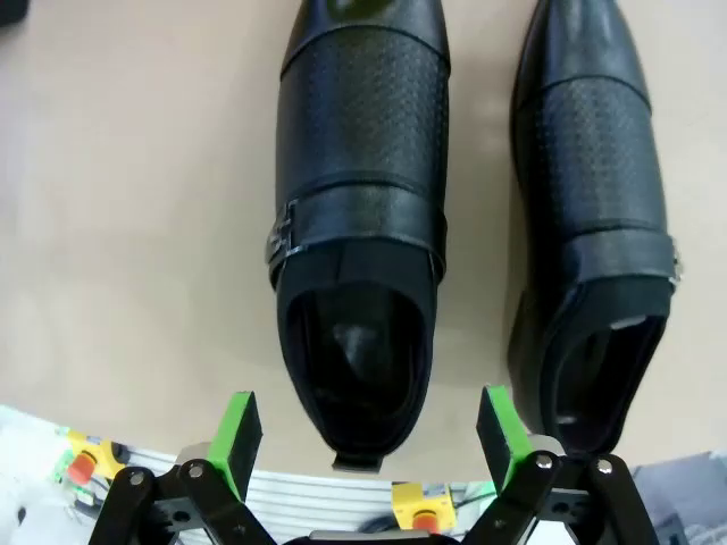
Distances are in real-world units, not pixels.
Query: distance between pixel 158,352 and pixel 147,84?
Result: approximately 194 mm
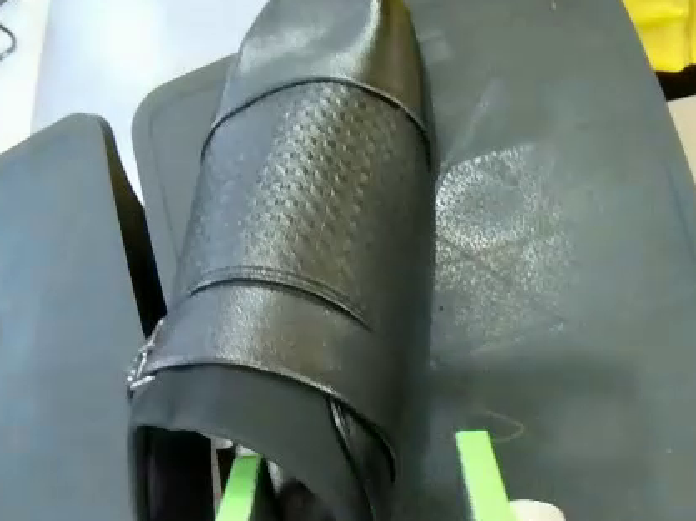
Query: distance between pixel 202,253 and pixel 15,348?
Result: approximately 165 mm
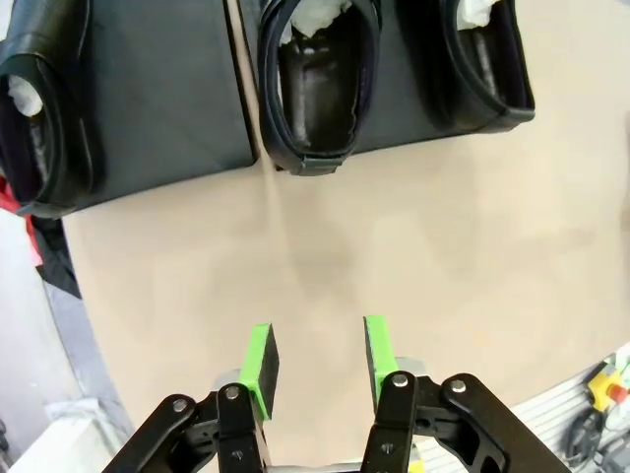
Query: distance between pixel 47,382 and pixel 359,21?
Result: approximately 1871 mm
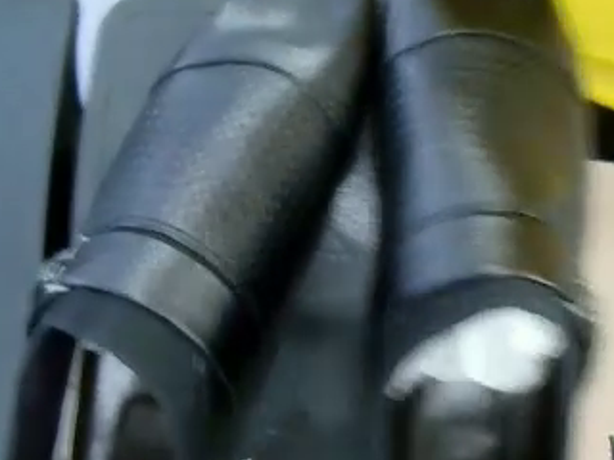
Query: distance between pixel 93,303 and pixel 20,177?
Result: approximately 133 mm
